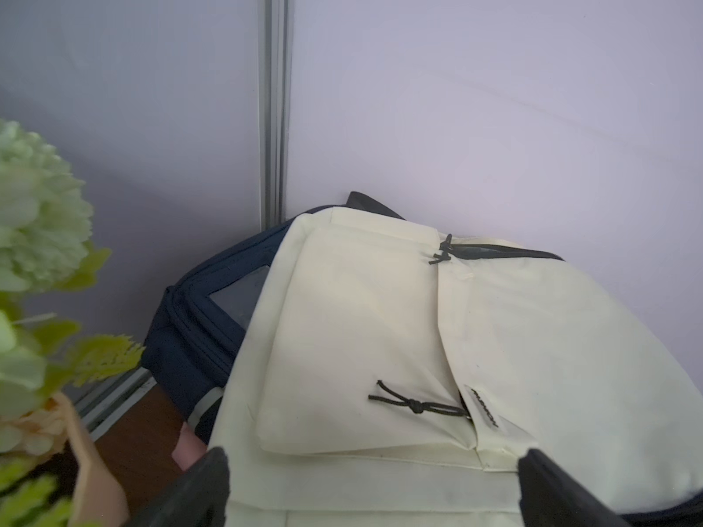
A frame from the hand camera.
Q1. Let me know the depth of the navy backpack at (196, 329). (in millimeters) No need to be exact. Leave out the unit.
A1. 269

Q2. Is the navy backpack at (196, 329) to the gripper's left or to its right?
A2. left

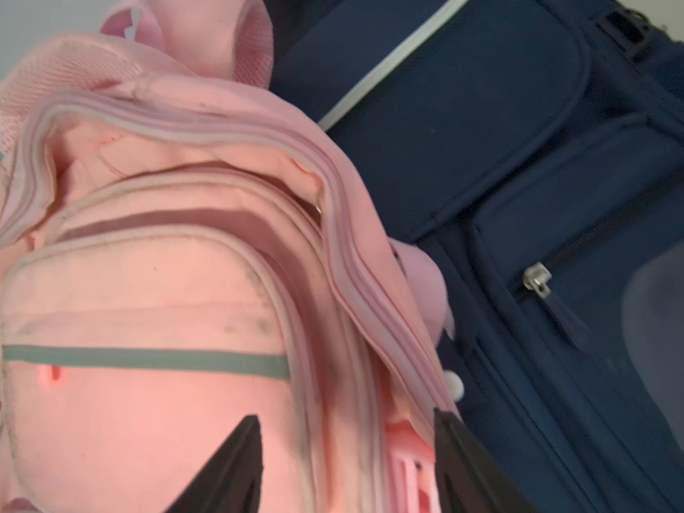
Q3. Let me know the depth of the navy backpack at (519, 135). (in millimeters) No need to be exact. Leave out the unit.
A3. 169

Q4. Is the navy backpack at (519, 135) to the gripper's left or to its right?
A4. right

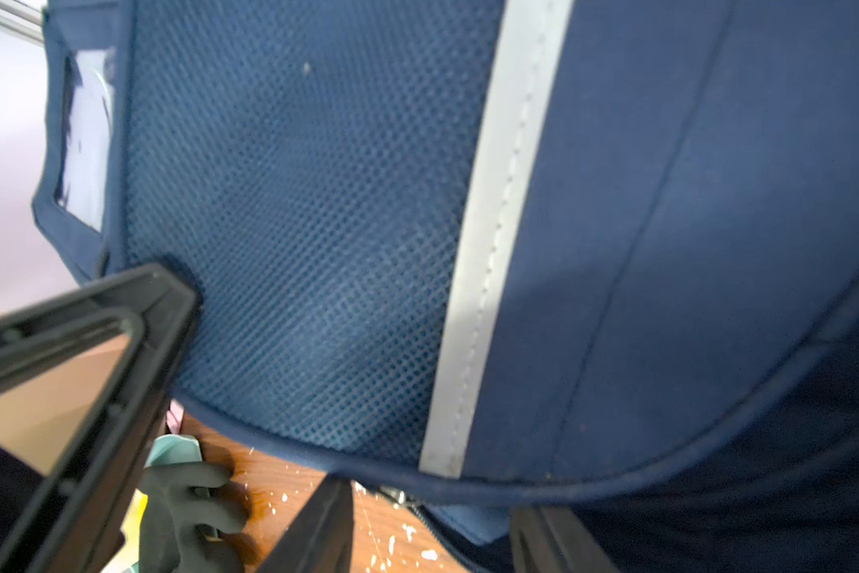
Q5. Let me know the depth of the grey strip at (496, 223). (in millimeters) No need to be exact. Leave out the unit.
A5. 58

Q6. Is the grey strip at (496, 223) to the gripper's left or to its right?
A6. right

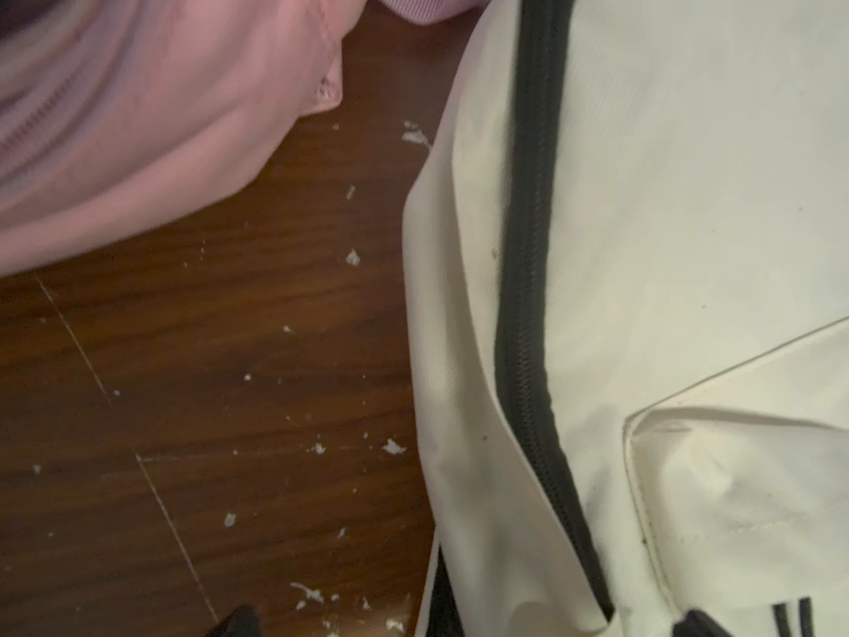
Q7. Let me know the depth of the cream backpack at (779, 222). (in millimeters) No need to be exact. Leave out the unit.
A7. 147

Q8. Is the cream backpack at (779, 222) to the gripper's left or to its right?
A8. right

